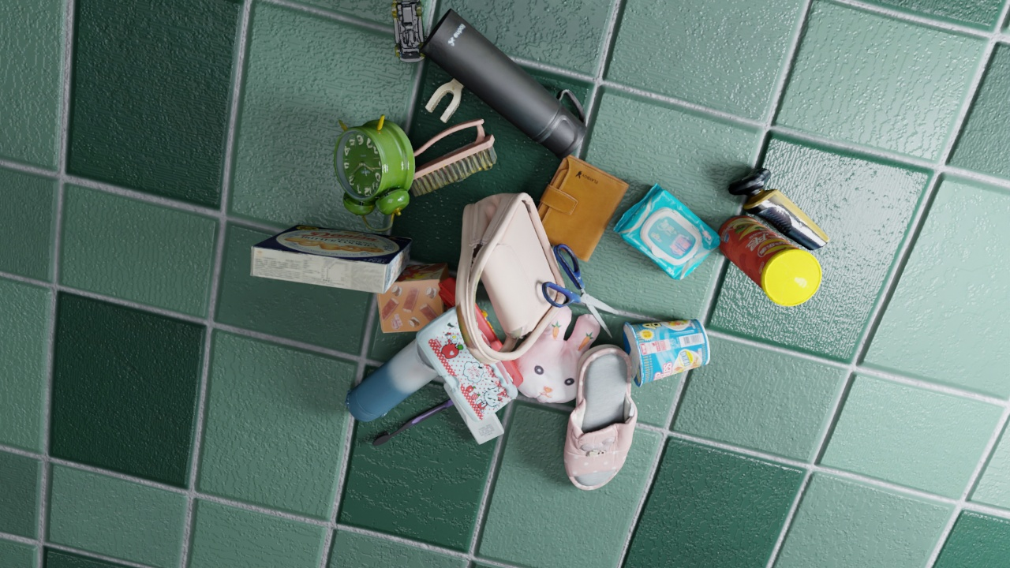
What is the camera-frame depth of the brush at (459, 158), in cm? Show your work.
Edges: (413, 174), (494, 140)
Physical size across the line of sight ≈ 12.5 cm
Size in the image = √((494 - 413)² + (174 - 140)²) = 88 px
Focal length ≈ 720 px
Depth = focal length × physical size / size in the image = 720 × 12.5 / 88 = 102.3 cm
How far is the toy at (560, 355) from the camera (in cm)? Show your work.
Edges: (571, 309), (536, 400)
Physical size across the line of sight ≈ 15.0 cm
Size in the image = √((571 - 536)² + (400 - 309)²) = 97 px
Depth = focal length × physical size / size in the image = 720 × 15.0 / 97 = 111.3 cm
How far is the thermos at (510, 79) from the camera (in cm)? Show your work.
Edges: (431, 33), (583, 140)
Physical size across the line of sight ≈ 25.3 cm
Size in the image = √((583 - 431)² + (140 - 33)²) = 186 px
Depth = focal length × physical size / size in the image = 720 × 25.3 / 186 = 97.9 cm
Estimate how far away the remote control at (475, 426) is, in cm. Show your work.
Edges: (447, 382), (484, 443)
Physical size across the line of sight ≈ 11.4 cm
Size in the image = √((484 - 447)² + (443 - 382)²) = 71 px
Depth = focal length × physical size / size in the image = 720 × 11.4 / 71 = 115.6 cm
